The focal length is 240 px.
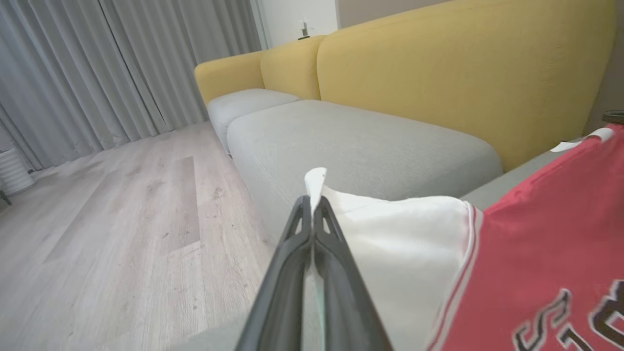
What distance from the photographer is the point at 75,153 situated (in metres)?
2.648

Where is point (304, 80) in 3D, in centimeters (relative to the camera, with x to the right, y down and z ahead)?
(-4.3, -68.0, 153.1)

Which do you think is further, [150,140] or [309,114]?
[150,140]

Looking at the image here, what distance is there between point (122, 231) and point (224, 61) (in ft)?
6.054

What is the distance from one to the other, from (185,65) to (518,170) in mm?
3385

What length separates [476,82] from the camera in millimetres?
625

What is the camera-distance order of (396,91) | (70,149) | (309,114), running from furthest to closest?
(70,149), (309,114), (396,91)

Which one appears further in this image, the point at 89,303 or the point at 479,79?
the point at 89,303

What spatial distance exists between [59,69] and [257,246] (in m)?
3.196

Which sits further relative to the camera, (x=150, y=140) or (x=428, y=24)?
(x=150, y=140)

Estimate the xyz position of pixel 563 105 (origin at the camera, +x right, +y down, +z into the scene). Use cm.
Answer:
(59.5, -19.1, 52.8)

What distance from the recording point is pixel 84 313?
754mm

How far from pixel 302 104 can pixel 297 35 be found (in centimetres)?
127.2

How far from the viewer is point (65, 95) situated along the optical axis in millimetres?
2422

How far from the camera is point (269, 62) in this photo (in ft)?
6.773

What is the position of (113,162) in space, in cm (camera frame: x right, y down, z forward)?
(-192.9, -23.2, 225.6)

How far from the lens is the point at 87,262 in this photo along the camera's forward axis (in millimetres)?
988

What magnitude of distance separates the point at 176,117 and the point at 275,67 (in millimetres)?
1775

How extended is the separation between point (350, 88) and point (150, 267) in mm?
1161

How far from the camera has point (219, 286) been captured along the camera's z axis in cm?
77.0

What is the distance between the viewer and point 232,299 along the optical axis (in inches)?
28.47

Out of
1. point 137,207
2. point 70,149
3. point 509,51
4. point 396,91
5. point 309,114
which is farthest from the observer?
point 70,149

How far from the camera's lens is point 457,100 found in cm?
68.7
